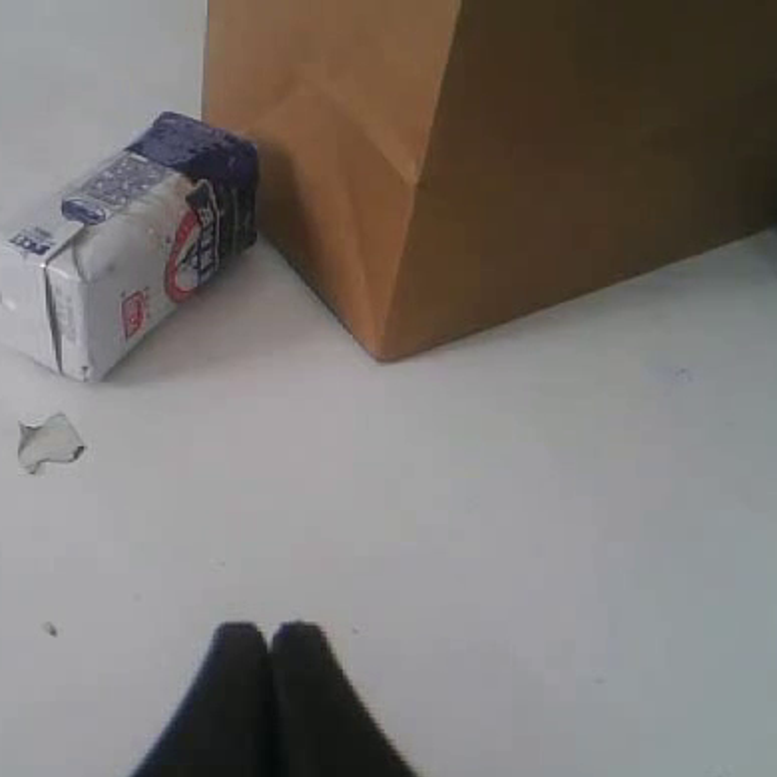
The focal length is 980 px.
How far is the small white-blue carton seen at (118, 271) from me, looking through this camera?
Depth: 0.306 m.
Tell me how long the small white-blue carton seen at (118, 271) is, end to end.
I'd say 0.110 m.
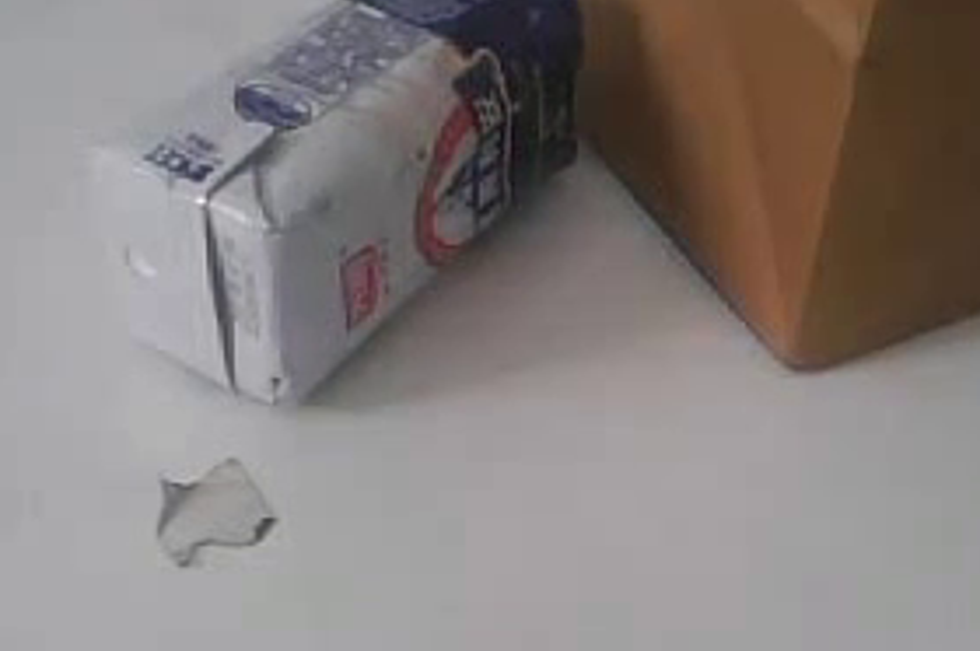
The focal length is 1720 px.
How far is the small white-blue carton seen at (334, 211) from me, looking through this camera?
Depth: 0.306 m.
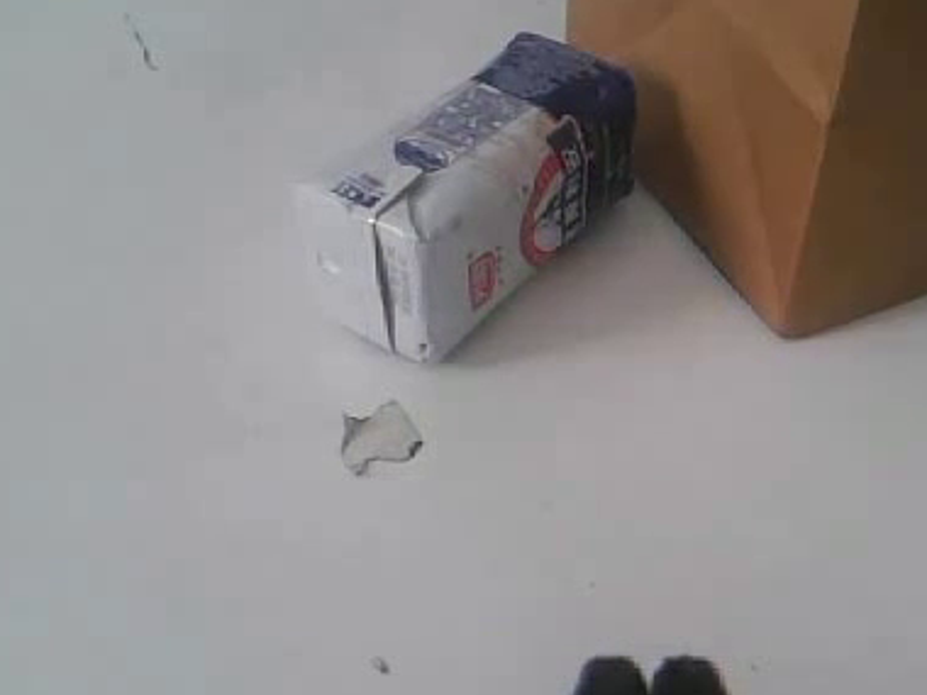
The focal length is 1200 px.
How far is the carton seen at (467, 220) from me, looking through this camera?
Depth: 0.307 m.
